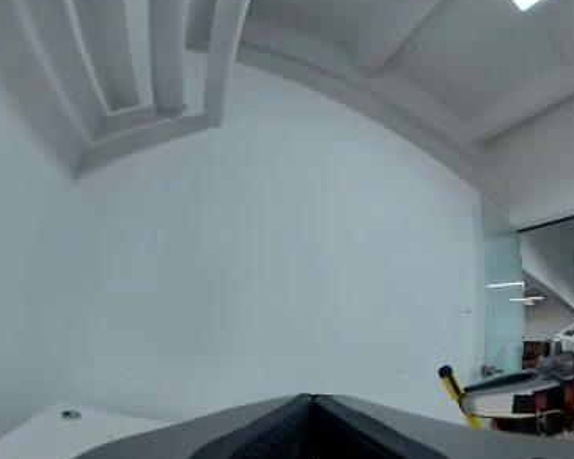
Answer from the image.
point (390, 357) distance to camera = 1019 mm
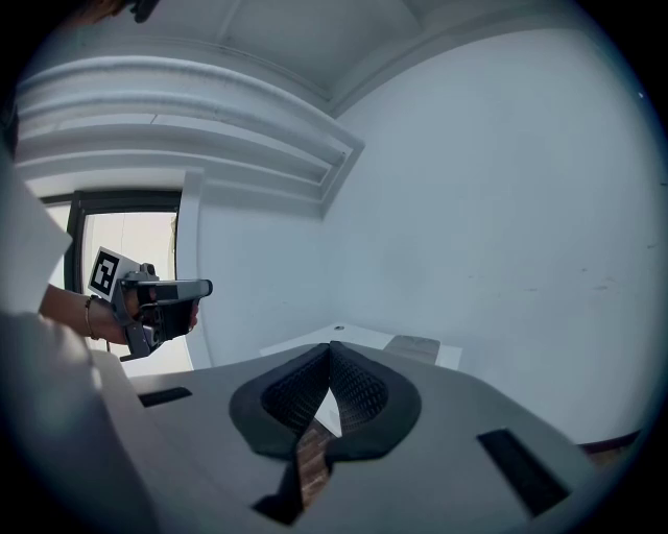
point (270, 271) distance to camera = 1007 mm
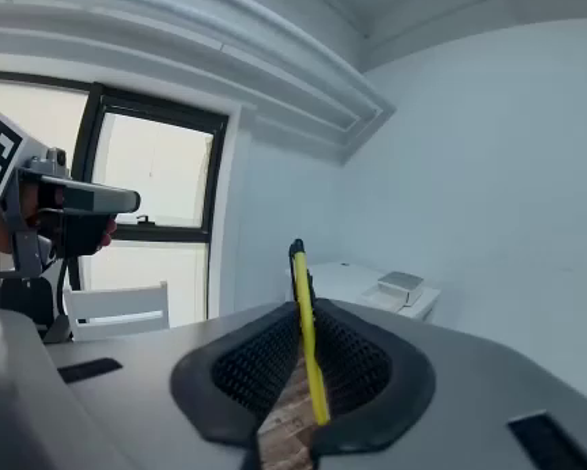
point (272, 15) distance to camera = 613 mm
